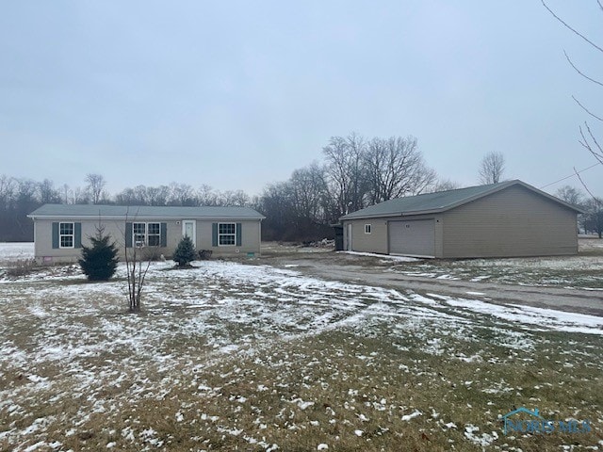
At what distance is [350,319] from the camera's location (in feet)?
20.7

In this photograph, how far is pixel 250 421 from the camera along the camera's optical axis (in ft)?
9.64

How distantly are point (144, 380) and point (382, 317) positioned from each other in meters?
4.11

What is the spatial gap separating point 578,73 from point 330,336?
4.20m

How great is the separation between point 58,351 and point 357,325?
173 inches

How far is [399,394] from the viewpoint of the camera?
3.36m

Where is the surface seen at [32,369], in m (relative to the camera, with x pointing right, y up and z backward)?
(-3.21, -1.71, -4.17)

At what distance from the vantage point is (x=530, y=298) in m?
8.23

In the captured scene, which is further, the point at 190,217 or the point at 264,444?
the point at 190,217

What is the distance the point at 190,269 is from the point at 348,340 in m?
11.2

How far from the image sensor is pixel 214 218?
2095 cm

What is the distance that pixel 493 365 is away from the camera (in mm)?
4031

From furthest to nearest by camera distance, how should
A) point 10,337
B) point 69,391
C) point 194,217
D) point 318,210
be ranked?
1. point 318,210
2. point 194,217
3. point 10,337
4. point 69,391

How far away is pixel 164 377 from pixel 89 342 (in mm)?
1980

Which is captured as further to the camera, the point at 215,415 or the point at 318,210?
the point at 318,210

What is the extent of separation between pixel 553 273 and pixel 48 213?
913 inches

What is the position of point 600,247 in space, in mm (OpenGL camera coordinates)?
(21849, -1548, -25547)

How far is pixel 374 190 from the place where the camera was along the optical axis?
44.5 meters

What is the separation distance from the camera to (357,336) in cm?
524

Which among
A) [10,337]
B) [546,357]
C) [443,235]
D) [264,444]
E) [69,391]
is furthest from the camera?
[443,235]

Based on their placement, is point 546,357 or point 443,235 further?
point 443,235

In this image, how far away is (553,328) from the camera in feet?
18.4

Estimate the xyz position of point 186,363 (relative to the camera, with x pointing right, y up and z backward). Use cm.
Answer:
(-142, -169, -430)
